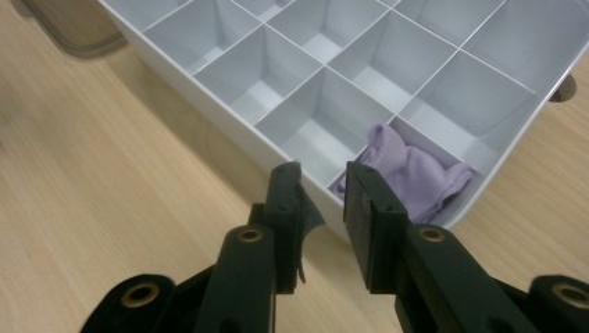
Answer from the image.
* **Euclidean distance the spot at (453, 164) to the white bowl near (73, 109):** Not in view.
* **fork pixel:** Fork not visible.
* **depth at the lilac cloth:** 190 mm.
